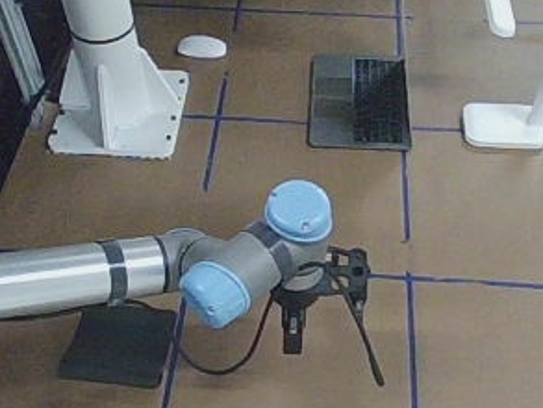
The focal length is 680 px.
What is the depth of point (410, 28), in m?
1.66
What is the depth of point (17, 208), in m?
1.33
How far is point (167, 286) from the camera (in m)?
0.86
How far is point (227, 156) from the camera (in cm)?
141.1
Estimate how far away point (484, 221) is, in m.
1.31
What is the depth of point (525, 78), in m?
1.56
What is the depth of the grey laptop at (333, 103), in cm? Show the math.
Endpoints: (310, 103), (356, 103)
Real span ≈ 10.1 cm
Span in pixels = 356 - 310 = 46 px
Depth = focal length * real span / span in pixels = 680 * 10.1 / 46 = 149.3 cm
